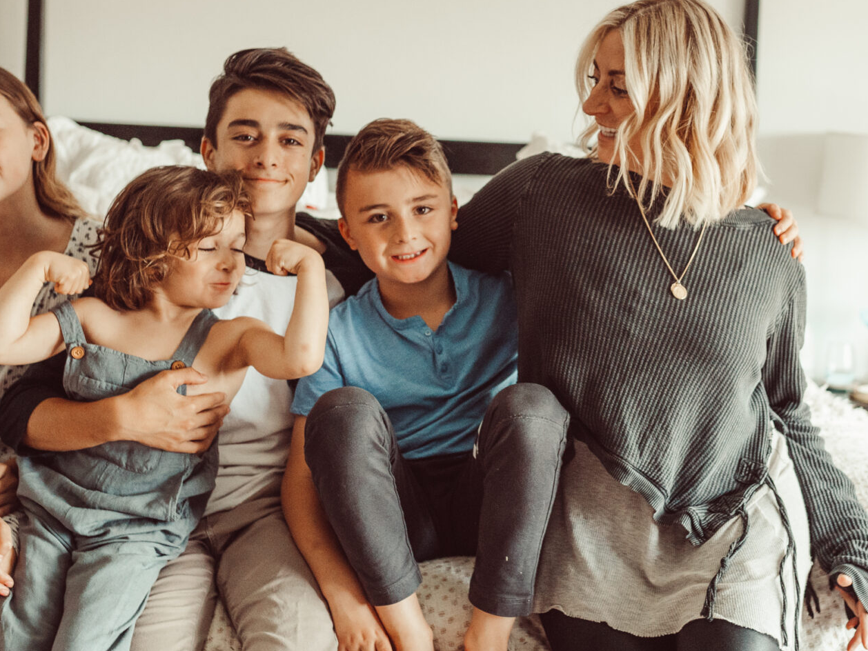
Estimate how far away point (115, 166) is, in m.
2.205
